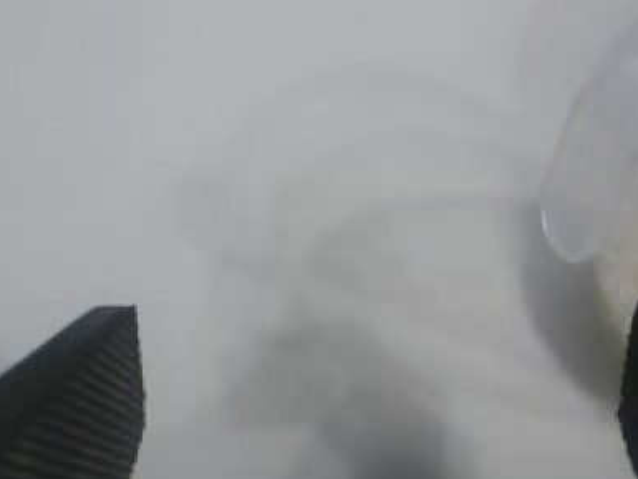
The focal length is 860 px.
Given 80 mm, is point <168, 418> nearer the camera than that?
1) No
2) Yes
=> 1) No
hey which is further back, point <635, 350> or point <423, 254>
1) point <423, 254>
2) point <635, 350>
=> 1) point <423, 254>
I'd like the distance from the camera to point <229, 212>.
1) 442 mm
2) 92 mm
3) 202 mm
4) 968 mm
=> 3) 202 mm
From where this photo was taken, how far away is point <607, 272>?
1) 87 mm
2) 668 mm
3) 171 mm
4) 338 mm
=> 3) 171 mm
